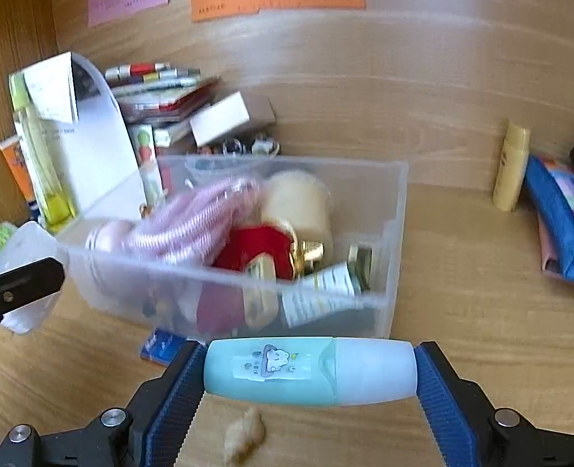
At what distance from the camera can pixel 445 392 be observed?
3.15 inches

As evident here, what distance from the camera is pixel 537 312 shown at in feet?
0.726

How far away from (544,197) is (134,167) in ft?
1.399

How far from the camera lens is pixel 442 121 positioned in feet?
1.169

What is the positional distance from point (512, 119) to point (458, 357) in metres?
0.287

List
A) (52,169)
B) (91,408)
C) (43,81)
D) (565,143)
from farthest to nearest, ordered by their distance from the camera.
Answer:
1. (52,169)
2. (565,143)
3. (43,81)
4. (91,408)

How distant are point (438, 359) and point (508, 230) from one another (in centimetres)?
28.9

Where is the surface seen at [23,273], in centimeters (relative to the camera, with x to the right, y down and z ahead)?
(-13.4, 1.7, 13.8)

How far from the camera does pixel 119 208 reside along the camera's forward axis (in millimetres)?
307

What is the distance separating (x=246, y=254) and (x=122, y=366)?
0.125 metres

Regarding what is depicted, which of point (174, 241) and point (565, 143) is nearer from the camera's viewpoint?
point (174, 241)

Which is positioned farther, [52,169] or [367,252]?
[52,169]

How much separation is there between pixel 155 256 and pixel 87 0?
44.5 centimetres

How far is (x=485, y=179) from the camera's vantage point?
0.375 meters

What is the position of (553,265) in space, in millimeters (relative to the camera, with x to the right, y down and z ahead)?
(241, 25, 249)

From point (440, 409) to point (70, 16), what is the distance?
2.055 ft

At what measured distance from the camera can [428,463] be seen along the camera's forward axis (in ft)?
0.484

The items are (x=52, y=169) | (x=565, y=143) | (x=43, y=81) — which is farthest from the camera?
(x=52, y=169)

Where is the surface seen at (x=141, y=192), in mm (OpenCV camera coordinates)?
(-150, -44, 336)

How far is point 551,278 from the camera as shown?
249 millimetres

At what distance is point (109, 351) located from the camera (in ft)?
0.764

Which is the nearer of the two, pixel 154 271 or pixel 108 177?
pixel 154 271

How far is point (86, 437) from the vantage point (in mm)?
60
